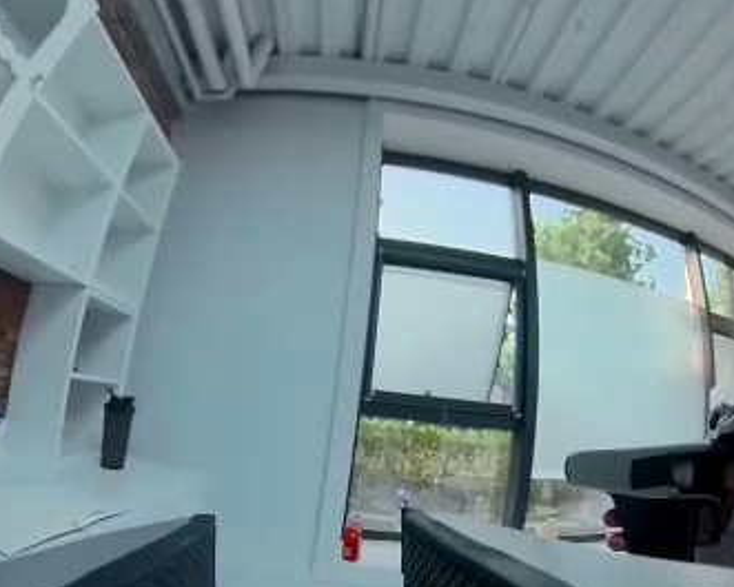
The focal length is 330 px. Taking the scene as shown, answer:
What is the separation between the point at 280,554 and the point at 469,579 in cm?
143.6

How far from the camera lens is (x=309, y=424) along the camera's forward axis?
1252 mm

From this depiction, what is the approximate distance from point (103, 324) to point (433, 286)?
1601 mm

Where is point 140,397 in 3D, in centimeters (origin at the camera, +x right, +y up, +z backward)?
(-95.9, -42.6, -117.5)

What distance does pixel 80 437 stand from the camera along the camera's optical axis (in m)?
0.806

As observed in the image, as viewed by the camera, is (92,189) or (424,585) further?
(92,189)

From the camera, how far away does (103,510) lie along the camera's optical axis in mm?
435

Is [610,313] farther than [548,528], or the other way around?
[610,313]

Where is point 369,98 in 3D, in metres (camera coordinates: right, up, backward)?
(0.041, 1.125, -1.862)

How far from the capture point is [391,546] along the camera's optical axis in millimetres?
1317

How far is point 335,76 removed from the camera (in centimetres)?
174.8

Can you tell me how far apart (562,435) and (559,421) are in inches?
3.08

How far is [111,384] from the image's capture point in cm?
87.5

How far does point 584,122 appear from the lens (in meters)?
1.877

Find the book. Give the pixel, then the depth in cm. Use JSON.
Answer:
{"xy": [32, 517], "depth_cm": 31.1}

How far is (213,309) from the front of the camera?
135.1 centimetres

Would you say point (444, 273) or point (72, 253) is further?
point (444, 273)

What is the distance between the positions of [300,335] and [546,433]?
57.75 inches
